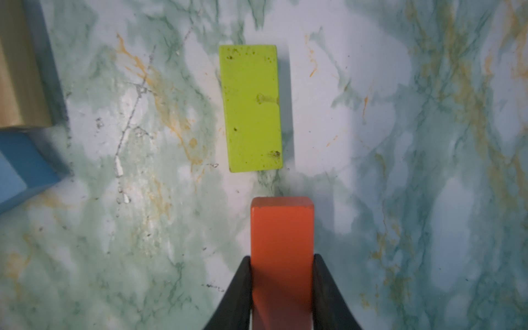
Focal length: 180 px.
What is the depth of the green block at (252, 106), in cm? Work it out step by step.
Real size ≈ 2.9 cm
Endpoints: (223, 109), (279, 105)
Apparent size = √((279 − 223)² + (109 − 105)²) = 56 px
Depth = focal length × real size ÷ apparent size = 180 × 2.9 ÷ 56 = 9.3 cm
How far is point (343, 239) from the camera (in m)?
0.13
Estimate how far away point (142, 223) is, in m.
0.11
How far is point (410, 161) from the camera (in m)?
0.13
